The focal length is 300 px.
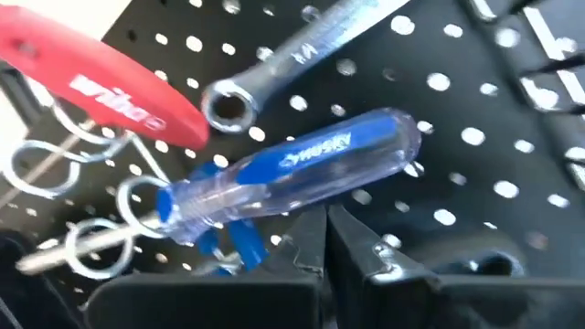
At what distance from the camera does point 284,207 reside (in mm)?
106

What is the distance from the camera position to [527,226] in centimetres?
12.6

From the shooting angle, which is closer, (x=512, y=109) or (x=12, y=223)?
(x=512, y=109)

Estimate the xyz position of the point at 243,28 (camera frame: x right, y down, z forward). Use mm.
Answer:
(-25, -65, 139)

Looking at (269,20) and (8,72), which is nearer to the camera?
(269,20)

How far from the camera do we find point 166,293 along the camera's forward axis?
34 millimetres

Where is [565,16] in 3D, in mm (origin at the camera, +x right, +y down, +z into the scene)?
(95, -53, 104)

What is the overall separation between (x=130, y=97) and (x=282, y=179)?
0.208ft

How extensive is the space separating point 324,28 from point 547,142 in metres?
0.099

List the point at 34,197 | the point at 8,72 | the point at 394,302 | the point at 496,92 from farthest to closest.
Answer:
1. the point at 8,72
2. the point at 34,197
3. the point at 496,92
4. the point at 394,302

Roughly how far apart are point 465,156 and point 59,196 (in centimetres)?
24.9

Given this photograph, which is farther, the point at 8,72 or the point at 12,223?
the point at 8,72

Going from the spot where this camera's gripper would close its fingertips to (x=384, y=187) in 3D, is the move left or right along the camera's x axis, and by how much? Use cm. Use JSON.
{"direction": "right", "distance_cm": 3.0}

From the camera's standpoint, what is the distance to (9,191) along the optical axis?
0.697ft

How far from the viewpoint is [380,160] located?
9.7cm

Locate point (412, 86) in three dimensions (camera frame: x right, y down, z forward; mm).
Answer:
(49, -33, 123)

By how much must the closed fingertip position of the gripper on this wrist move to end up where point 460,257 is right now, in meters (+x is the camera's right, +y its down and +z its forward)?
(0.061, 0.021, 0.018)

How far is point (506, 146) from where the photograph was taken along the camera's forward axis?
12.0 centimetres

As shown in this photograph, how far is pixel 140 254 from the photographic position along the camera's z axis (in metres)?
0.192

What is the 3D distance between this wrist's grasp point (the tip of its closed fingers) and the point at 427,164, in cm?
5.5

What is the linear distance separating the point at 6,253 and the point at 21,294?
0.032 meters

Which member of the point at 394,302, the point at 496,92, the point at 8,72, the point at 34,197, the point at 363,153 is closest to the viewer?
the point at 394,302

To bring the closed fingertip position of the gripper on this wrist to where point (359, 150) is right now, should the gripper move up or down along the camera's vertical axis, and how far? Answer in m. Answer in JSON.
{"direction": "up", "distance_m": 0.024}

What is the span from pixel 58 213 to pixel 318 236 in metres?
0.219

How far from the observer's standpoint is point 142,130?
11.9cm

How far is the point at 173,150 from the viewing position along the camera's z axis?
0.548 ft

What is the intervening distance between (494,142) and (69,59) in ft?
0.515
